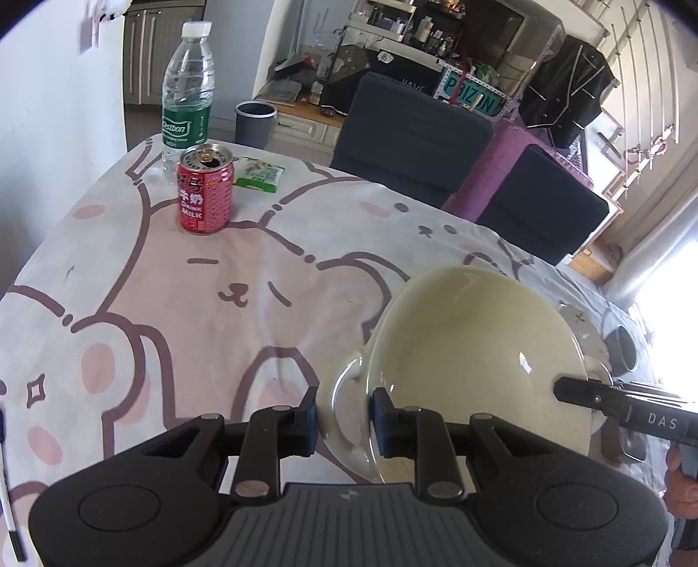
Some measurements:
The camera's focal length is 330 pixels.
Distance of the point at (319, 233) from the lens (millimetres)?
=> Around 407 mm.
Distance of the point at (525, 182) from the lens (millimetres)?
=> Around 852 mm.
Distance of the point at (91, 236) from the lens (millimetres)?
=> Around 297 mm.
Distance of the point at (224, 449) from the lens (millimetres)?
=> Around 88 mm.
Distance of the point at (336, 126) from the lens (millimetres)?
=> Around 1725 mm.
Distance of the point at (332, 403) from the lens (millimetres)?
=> Around 130 mm.
